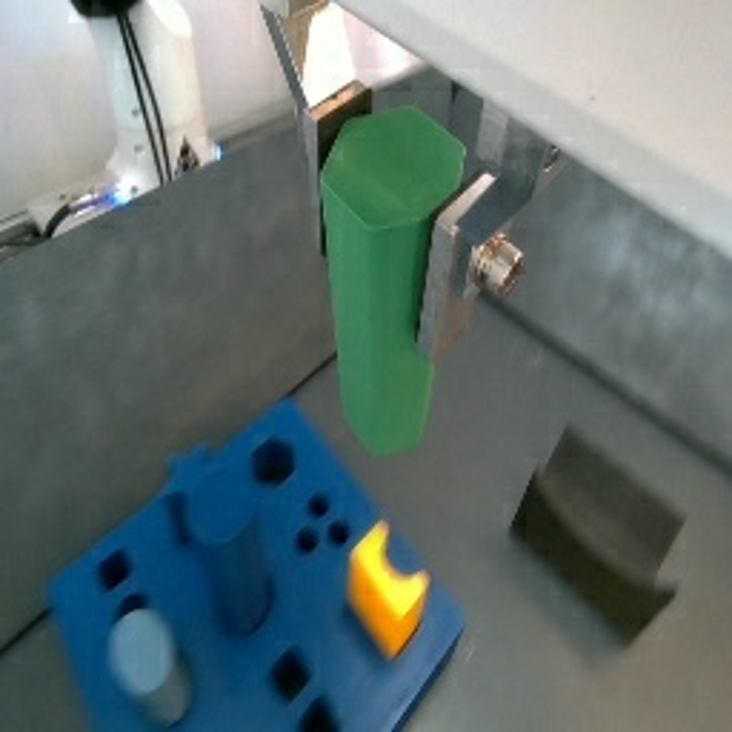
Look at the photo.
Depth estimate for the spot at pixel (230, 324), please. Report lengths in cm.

47.7 cm.

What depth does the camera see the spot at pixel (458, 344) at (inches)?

22.9 in.

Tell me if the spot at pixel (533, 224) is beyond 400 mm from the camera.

Yes.

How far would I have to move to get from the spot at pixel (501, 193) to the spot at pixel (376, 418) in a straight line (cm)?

8.5 cm.

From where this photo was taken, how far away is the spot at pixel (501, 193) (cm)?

10.1 cm.

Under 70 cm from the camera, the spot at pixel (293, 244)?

Yes.

